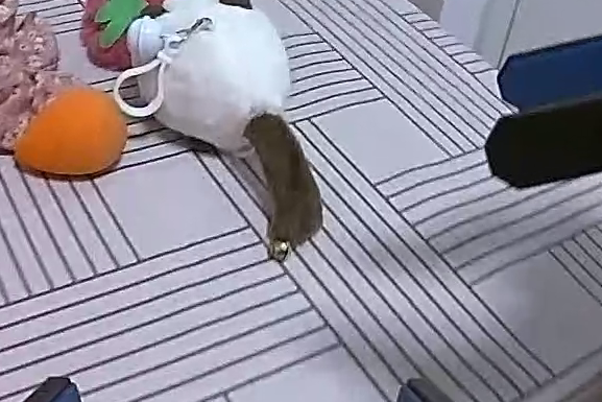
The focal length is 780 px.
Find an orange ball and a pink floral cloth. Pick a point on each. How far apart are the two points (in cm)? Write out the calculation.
Orange ball: pixel (78, 134), depth ~ 35.6 cm
Pink floral cloth: pixel (3, 77), depth ~ 36.2 cm
Offset across the image ~ 4.9 cm
Depth offset = 36.2 - 35.6 = 0.6 cm
Total distance = sqrt(offset across the image**2 + depth offset**2) = sqrt(4.9**2 + 0.6**2) = 4.9 cm
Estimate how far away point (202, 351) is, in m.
0.31
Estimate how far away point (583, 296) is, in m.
0.34
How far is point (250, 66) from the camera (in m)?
0.36
